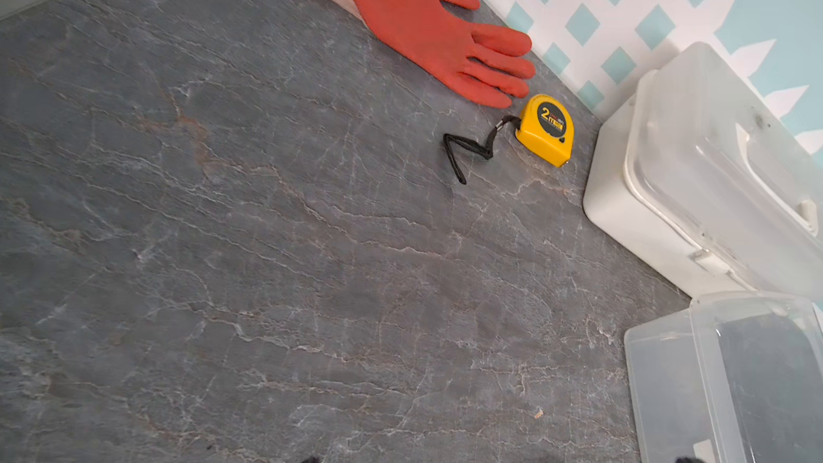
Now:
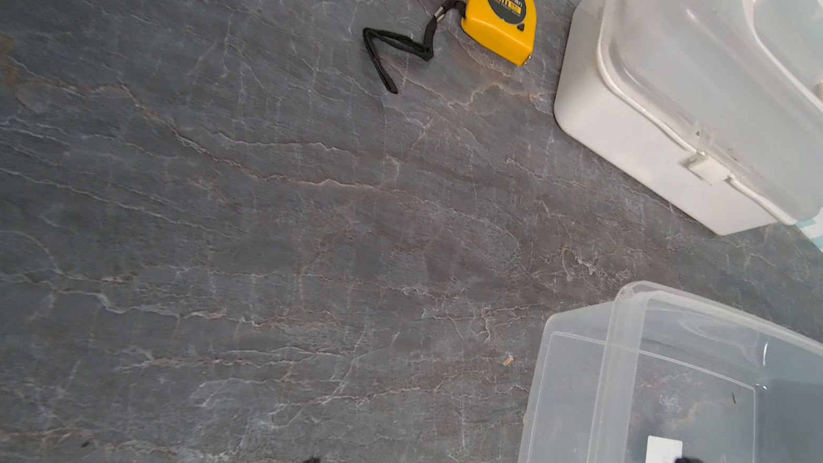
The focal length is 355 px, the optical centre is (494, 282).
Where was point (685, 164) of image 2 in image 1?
[692, 257]
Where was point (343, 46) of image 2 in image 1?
[426, 145]
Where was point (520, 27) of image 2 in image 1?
[561, 140]
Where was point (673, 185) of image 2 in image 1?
[681, 273]
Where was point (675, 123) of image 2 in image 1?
[684, 225]
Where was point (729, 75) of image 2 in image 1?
[728, 195]
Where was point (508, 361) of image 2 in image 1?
[538, 414]
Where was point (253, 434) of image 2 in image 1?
[332, 455]
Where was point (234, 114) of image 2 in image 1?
[345, 192]
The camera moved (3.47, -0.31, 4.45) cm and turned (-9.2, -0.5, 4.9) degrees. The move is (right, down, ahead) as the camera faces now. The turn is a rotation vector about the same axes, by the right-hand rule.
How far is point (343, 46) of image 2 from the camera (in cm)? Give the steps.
Same point in image 1: (426, 145)
Lens distortion: small, but non-square pixels can throw off triangulation
Depth ≈ 23.5 cm
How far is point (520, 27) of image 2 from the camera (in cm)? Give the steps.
Same point in image 1: (561, 140)
Lens distortion: small, but non-square pixels can throw off triangulation
Depth ≈ 27.9 cm
